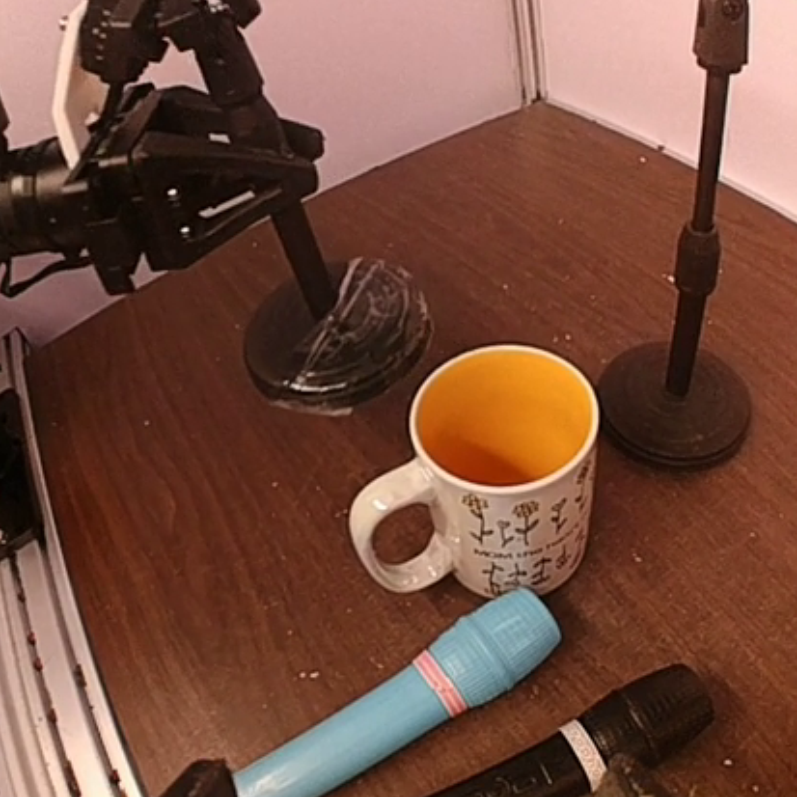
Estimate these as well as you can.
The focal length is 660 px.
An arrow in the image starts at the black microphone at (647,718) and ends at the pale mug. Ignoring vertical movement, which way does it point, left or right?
left
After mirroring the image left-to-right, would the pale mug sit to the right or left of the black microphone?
right
